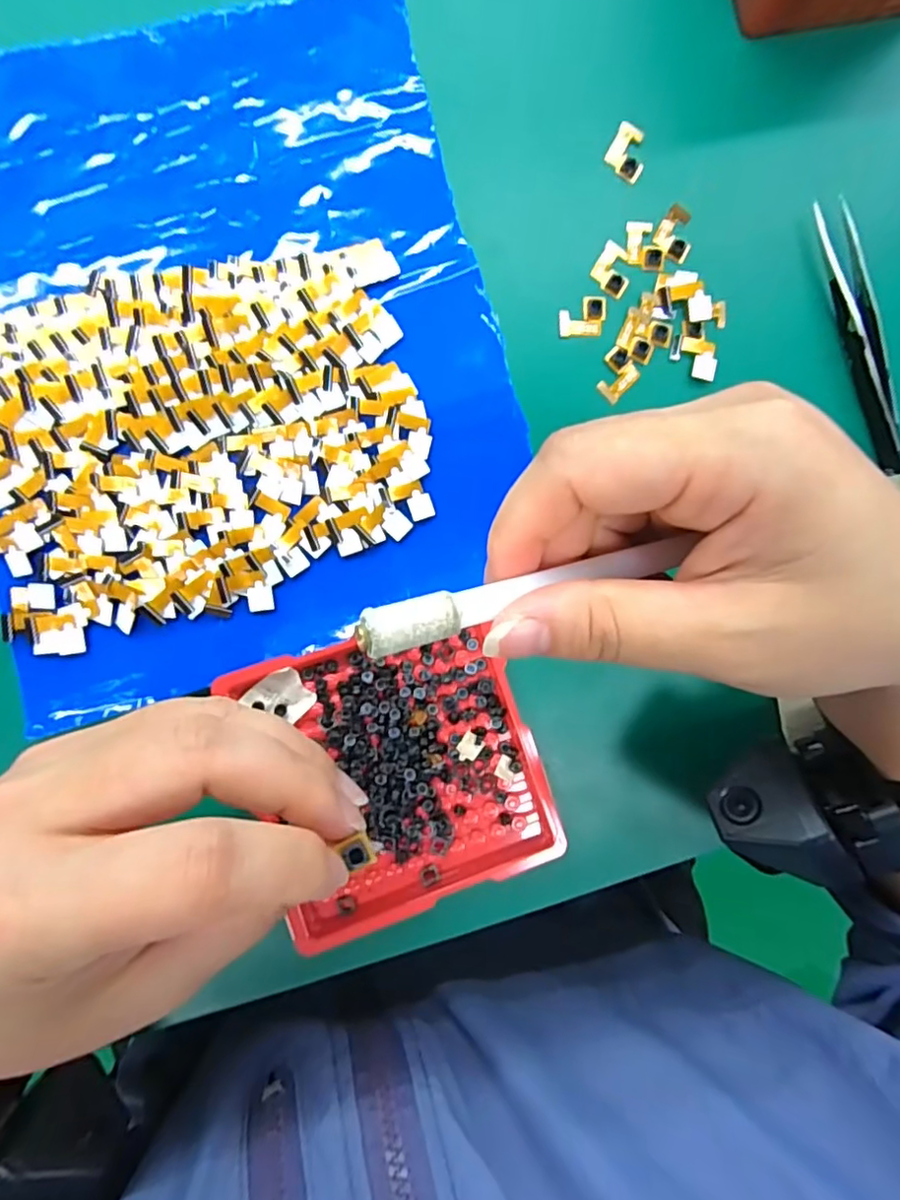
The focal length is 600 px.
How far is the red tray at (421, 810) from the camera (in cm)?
21.5
